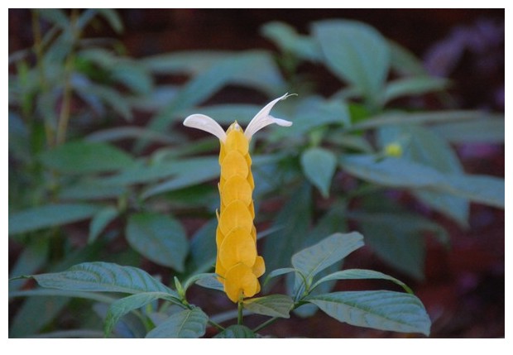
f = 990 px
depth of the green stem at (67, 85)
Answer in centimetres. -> Its depth is about 89.8cm.
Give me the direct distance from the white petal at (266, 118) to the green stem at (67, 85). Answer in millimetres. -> Best guess: 400mm.
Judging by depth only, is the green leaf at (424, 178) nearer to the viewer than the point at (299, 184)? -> Yes
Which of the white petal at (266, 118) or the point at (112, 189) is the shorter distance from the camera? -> The white petal at (266, 118) is closer.
